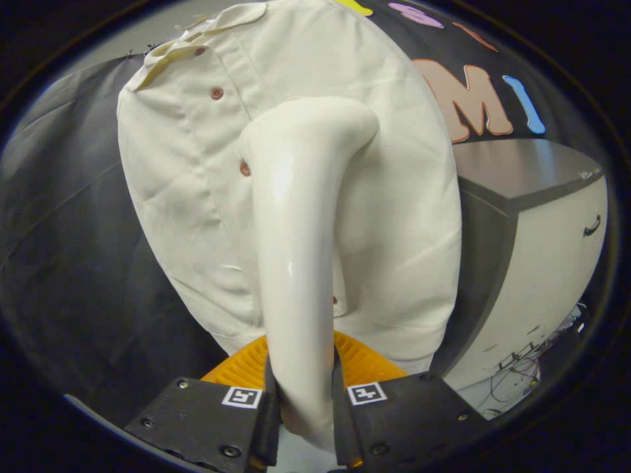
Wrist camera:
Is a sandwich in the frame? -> nope
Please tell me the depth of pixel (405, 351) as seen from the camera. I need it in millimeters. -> 176
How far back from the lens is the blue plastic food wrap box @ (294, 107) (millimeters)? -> blue plastic food wrap box not visible
